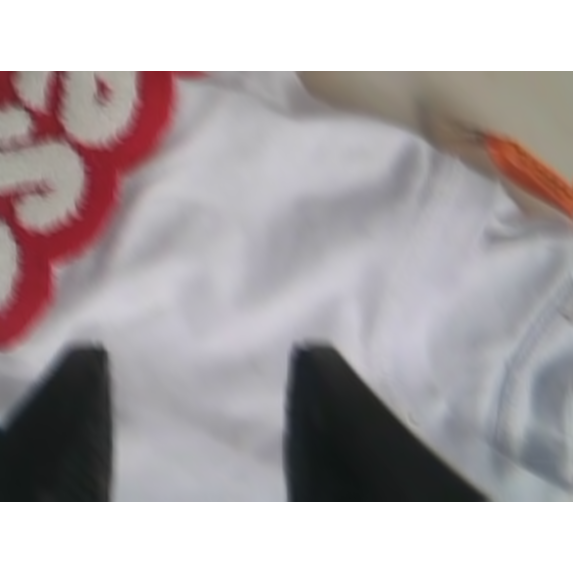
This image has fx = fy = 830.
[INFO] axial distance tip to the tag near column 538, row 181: 19 centimeters
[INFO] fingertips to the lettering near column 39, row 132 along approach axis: 16 centimeters
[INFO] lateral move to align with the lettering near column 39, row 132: left: 5 centimeters
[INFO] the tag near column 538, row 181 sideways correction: right: 13 centimeters
